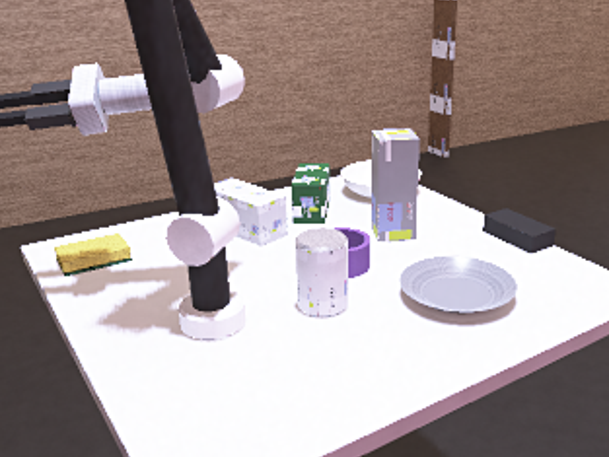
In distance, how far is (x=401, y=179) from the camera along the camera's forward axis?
1129 millimetres

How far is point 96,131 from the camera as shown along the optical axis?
36.73 inches

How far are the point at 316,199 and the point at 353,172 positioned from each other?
225 mm

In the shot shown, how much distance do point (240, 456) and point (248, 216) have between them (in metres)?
0.53

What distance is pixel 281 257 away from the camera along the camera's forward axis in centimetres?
113.2

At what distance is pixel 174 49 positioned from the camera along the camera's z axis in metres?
0.79

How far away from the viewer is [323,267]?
914 millimetres

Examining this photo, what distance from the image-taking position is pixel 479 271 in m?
1.03

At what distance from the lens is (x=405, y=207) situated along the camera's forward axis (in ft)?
3.77

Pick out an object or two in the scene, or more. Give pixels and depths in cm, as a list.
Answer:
- box [394,183]: 113.1 cm
- sponge [92,253]: 111.0 cm
- plate [458,284]: 101.2 cm

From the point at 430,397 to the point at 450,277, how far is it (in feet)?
0.98

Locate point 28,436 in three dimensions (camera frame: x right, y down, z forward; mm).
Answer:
(-802, 608, 2032)

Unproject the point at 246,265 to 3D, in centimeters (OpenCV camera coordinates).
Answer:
(-9.4, 6.1, 111.0)

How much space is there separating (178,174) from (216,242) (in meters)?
0.10

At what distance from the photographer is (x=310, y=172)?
50.94 inches
